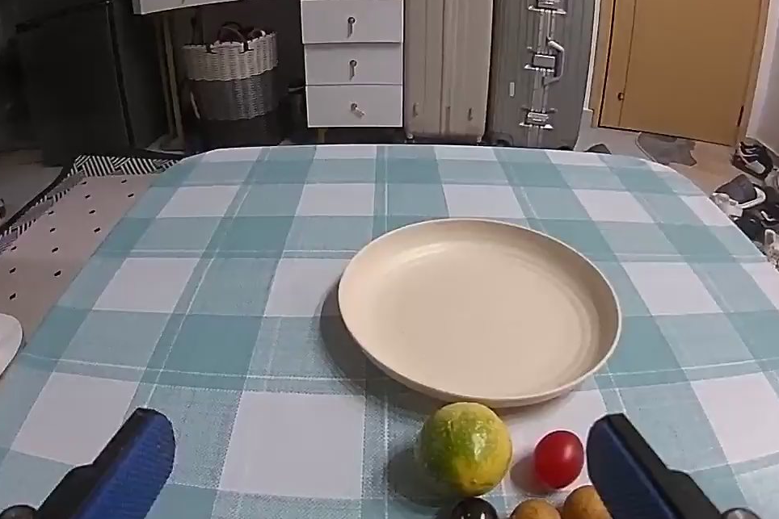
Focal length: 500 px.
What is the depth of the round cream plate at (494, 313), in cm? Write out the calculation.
True span ≈ 19.5 cm
Edge pixels: (337, 293), (619, 330)
Apparent span = √((619 − 337)² + (330 − 293)²) = 284 px
Distance from the camera = focal length × true span ÷ apparent span = 500 × 19.5 ÷ 284 = 34.3 cm
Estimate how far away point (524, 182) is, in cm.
54.7
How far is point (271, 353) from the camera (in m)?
0.324
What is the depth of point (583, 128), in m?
2.055
